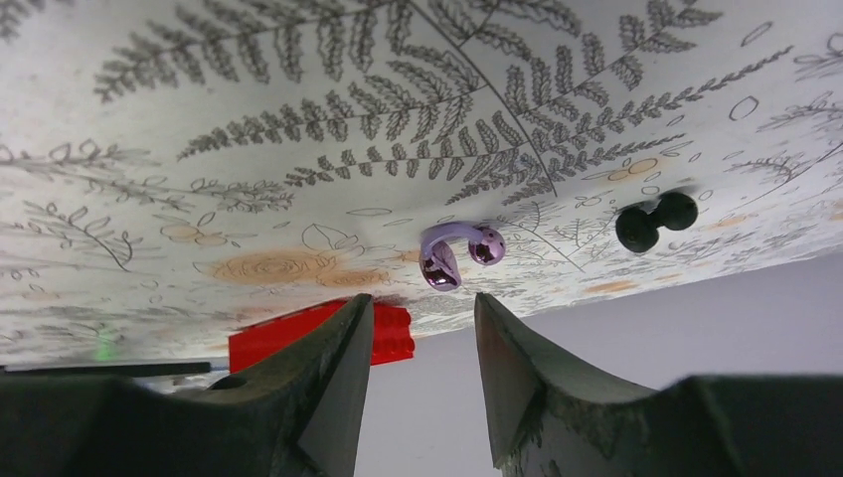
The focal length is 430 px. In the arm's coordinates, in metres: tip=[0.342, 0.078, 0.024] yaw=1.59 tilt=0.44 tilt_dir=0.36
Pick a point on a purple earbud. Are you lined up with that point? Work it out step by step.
Purple earbud: pixel (449, 253)
Spot straight below the gripper: (420, 278)
Offset right in the image ≈ 0.011 m
Offset up in the image ≈ 0.002 m
Image right, in the arm's axes = (cos(yaw), sin(yaw)) = (cos(1.59), sin(1.59)) = (-0.019, 1.000)
Image up, in the arm's axes = (-sin(yaw), cos(yaw)) = (-1.000, -0.019)
Move = offset right · image right + offset up · image up = 0.011 · (-0.019, 1.000) + 0.002 · (-1.000, -0.019) = (-0.002, 0.011) m
Target = tip + move = (0.342, 0.078) + (-0.002, 0.011) = (0.340, 0.089) m
Length of the move = √((-0.002)² + 0.011²) = 0.011 m
Lined up (within 0.02 m)? 0.011 < 0.02, so yes
